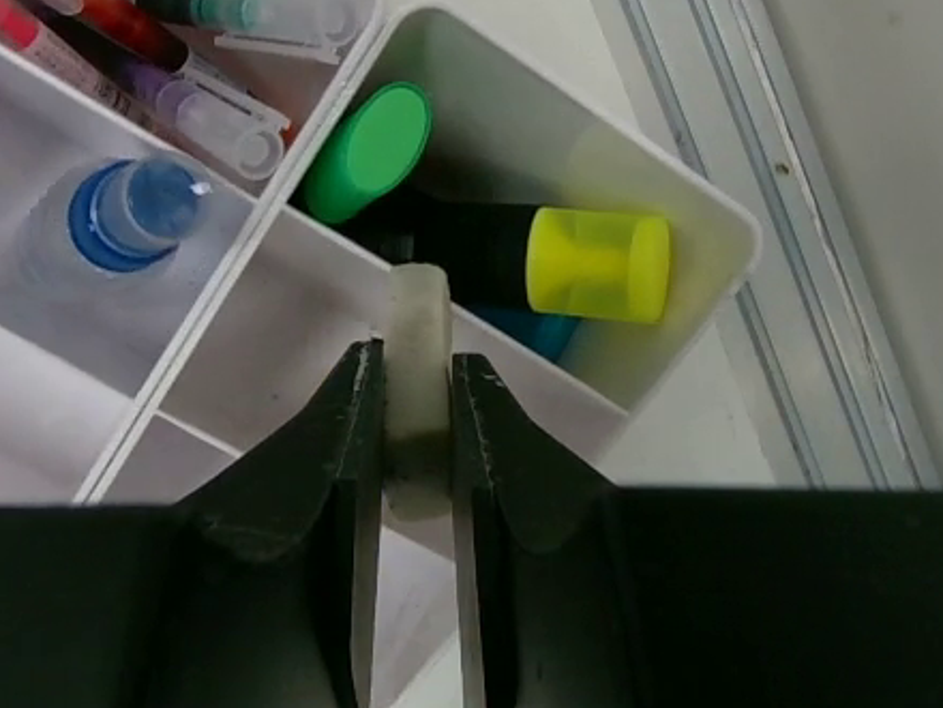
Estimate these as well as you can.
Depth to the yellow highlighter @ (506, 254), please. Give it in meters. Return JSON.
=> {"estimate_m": 0.213}
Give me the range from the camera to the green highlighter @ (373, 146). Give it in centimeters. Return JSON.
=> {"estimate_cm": 16.8}
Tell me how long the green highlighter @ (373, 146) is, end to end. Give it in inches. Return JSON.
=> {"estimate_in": 1.4}
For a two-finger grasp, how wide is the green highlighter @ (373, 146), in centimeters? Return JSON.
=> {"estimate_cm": 1.7}
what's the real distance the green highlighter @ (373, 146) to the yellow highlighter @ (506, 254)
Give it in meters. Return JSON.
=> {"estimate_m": 0.059}
